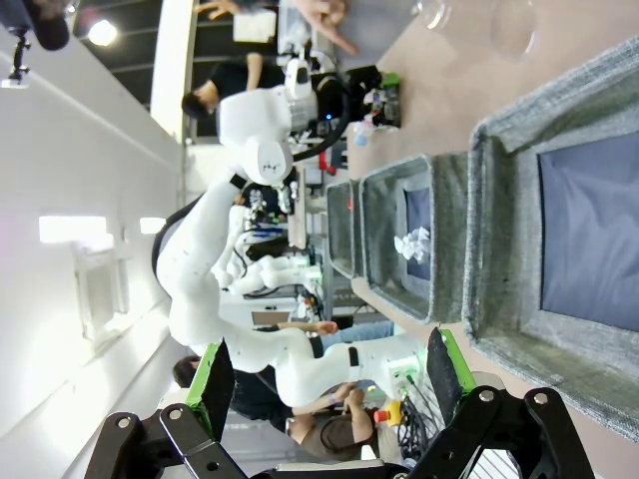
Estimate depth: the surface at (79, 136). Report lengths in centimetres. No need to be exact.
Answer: 244 centimetres
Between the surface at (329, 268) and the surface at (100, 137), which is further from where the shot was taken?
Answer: The surface at (100, 137)
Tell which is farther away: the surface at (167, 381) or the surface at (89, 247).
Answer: The surface at (167, 381)
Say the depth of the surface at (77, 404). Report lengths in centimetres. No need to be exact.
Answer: 203 centimetres
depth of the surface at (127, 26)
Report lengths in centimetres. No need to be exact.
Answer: 445 centimetres
